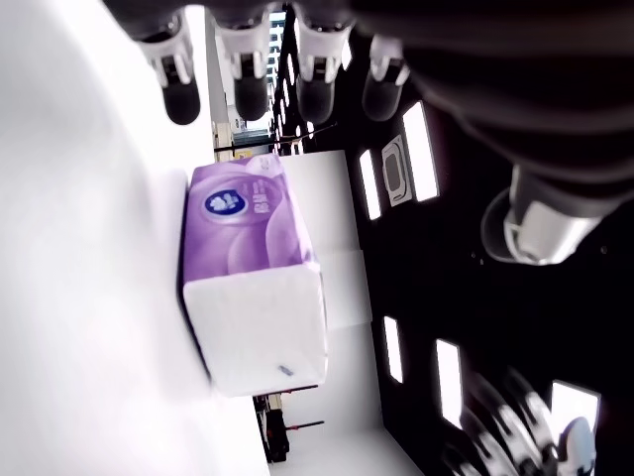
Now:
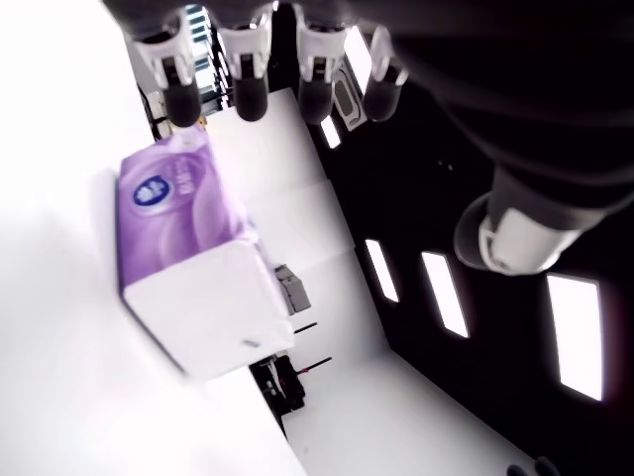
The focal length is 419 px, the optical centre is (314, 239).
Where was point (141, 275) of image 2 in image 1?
[205, 275]
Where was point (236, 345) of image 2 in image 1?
[271, 368]
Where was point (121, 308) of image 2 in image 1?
[174, 303]
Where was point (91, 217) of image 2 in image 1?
[167, 208]
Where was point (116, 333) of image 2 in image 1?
[169, 321]
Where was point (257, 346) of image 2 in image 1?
[290, 375]
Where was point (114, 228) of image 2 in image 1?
[180, 227]
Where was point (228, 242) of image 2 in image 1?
[297, 265]
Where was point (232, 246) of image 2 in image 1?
[300, 270]
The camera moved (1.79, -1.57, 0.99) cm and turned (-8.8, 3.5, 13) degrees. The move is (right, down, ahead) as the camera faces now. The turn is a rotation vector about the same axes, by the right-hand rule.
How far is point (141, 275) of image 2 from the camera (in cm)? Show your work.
Match in image 1: (205, 275)
Lens distortion: too large to triangulate
Depth ≈ 17.4 cm
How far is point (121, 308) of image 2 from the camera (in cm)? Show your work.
Match in image 1: (174, 303)
Lens distortion: too large to triangulate
Depth ≈ 17.1 cm
